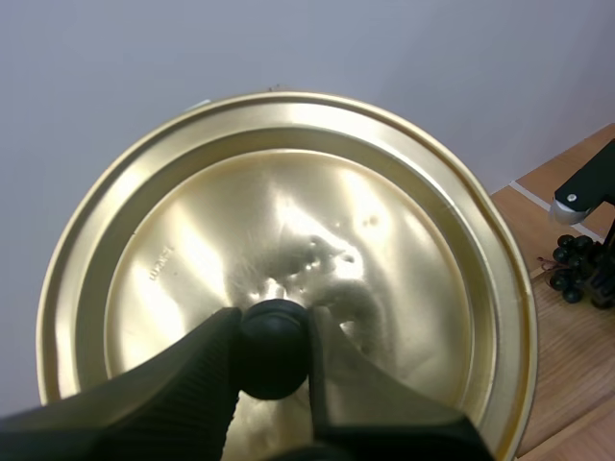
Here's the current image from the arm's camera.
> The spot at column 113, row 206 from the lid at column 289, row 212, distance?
Roughly 6.6 cm
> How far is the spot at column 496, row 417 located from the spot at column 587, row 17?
Roughly 54.4 cm
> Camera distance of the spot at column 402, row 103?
Roughly 41.2 cm
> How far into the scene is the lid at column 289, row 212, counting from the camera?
Roughly 14.6 cm
